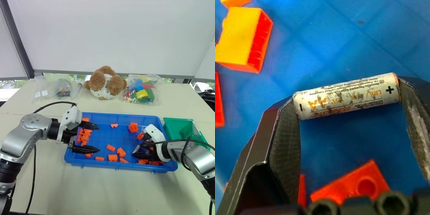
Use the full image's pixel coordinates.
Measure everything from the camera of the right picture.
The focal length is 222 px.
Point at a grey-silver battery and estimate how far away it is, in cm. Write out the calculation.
Position in the image: (345, 96)
Edge pixels: (344, 82), (349, 111)
Span in pixels = sqrt((349 - 344)^2 + (111 - 82)^2) = 29 px
True span ≈ 1.4 cm
Depth = focal length * true span / span in pixels = 222 * 1.4 / 29 = 10.7 cm
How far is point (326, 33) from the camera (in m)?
0.129
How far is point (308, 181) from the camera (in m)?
0.105
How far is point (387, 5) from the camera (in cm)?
12.8
